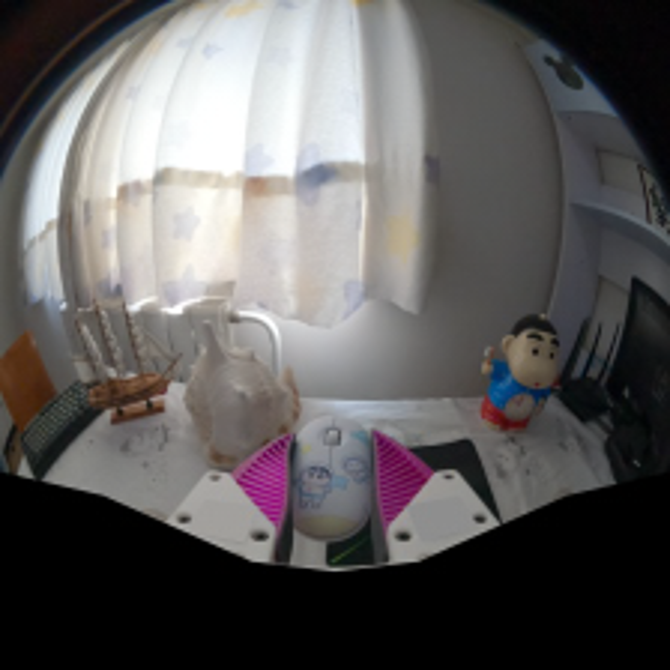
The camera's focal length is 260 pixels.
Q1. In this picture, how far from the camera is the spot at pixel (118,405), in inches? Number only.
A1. 13.0

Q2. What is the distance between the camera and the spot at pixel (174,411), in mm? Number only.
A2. 412

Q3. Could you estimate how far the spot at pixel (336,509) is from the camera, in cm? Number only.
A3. 9.8

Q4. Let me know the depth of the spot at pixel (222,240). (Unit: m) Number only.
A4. 0.593

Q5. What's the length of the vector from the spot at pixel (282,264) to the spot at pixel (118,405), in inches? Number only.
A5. 17.4

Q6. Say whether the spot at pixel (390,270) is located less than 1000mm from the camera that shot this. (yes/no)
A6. yes

